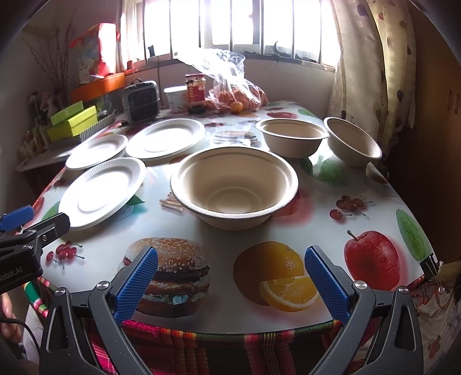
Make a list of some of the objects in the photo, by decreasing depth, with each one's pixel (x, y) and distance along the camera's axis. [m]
- orange fruit: [253, 106], 0.518 m
- orange fruit: [236, 107], 0.507 m
- clear plastic bag: [231, 91], 0.500 m
- glass jar: [195, 84], 0.461 m
- black portable heater: [140, 99], 0.439 m
- white paper plate: [163, 139], 0.358 m
- white paper plate: [94, 152], 0.347 m
- beige paper bowl: [351, 144], 0.301 m
- beige paper bowl: [287, 138], 0.233 m
- white paper plate: [99, 193], 0.232 m
- beige paper bowl: [234, 187], 0.230 m
- orange fruit: [261, 262], 0.153 m
- orange fruit: [296, 293], 0.127 m

